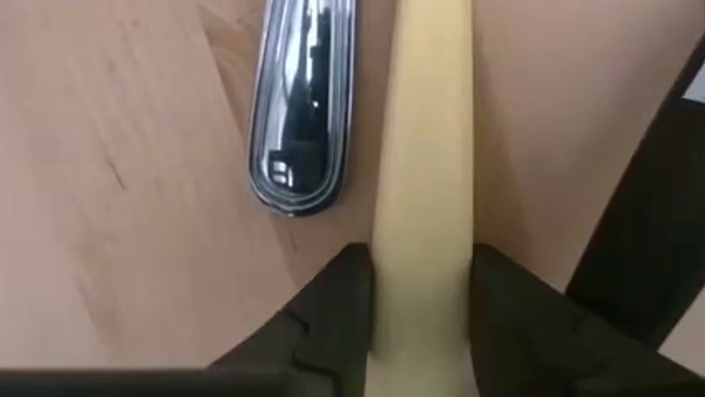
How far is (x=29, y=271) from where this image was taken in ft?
0.390

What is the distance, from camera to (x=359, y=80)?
0.336 ft

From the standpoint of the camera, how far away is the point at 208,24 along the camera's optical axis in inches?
4.09

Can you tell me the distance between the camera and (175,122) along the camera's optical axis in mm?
108

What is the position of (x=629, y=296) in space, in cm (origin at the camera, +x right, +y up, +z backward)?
(4.0, -1.4, -7.6)

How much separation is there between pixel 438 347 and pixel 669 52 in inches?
2.71

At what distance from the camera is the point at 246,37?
104 mm

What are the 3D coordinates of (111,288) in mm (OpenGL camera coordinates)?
(-51, -19, -117)

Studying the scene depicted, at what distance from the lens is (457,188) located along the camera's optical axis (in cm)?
9.5

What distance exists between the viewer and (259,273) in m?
0.112

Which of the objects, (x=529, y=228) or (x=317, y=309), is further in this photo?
(x=529, y=228)

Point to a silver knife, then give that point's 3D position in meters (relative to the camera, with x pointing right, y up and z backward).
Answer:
(306,57), at (-0.008, 0.026, -0.098)

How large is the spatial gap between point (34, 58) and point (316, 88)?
0.059m

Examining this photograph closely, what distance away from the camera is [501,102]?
0.100m

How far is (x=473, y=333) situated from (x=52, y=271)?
0.292ft

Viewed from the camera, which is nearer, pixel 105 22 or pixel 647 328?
pixel 647 328

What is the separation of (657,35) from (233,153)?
0.084 meters
